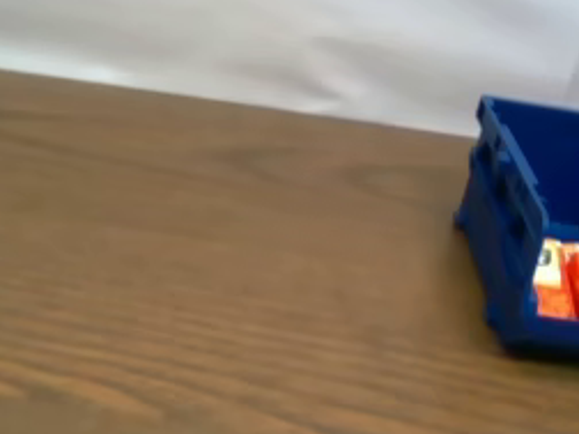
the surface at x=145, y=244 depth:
0.423 m
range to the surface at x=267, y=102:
0.601 m
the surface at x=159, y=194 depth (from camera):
0.471 m
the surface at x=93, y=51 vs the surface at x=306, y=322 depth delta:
0.201 m
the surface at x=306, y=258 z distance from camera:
0.439 m
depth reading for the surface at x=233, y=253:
0.429 m
